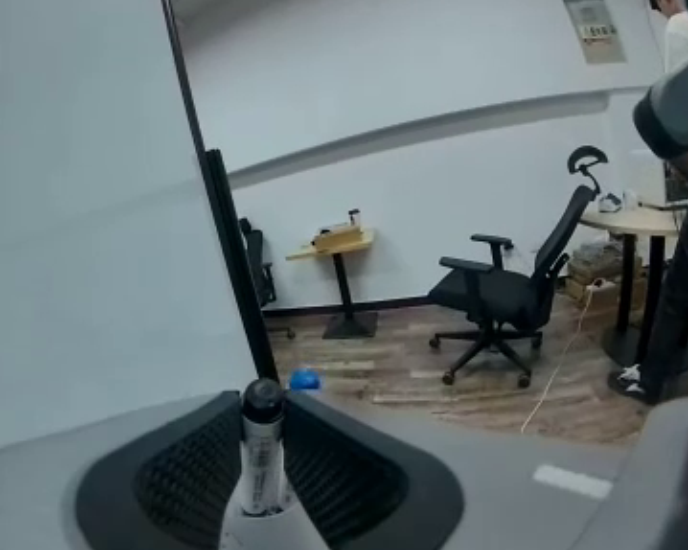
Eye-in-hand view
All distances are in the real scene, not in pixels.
How far would I have to move to get from the spot at pixel x=326, y=160 to the spot at pixel x=432, y=411 in a straight line? Round it.

The distance separating the spot at pixel x=326, y=160 and the spot at pixel x=432, y=411 is roughly 2.0 m.

Guess how far the spot at pixel x=340, y=169 is from the lens. Round it.

Judging by eye, the spot at pixel x=340, y=169 is 2.4 m from the camera.

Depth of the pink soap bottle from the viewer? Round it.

I can't answer that: there isn't a pink soap bottle in the photo.

